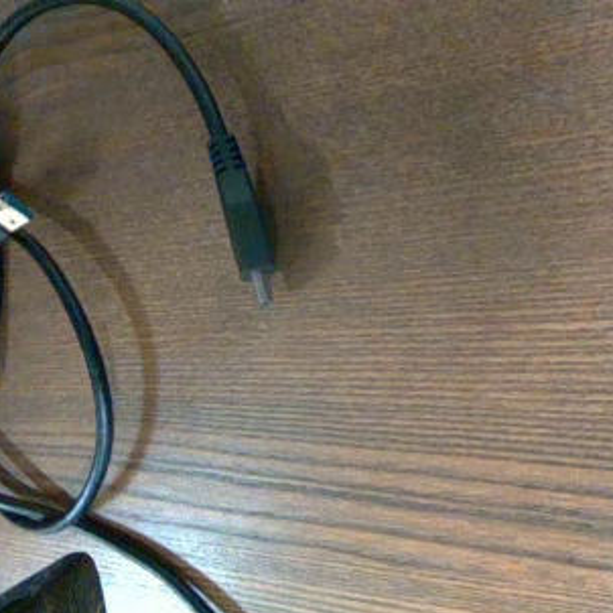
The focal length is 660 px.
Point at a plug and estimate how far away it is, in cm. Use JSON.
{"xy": [242, 212], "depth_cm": 19.8}
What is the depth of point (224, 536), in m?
0.240
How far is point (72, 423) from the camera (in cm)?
26.8
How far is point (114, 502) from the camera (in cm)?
26.4
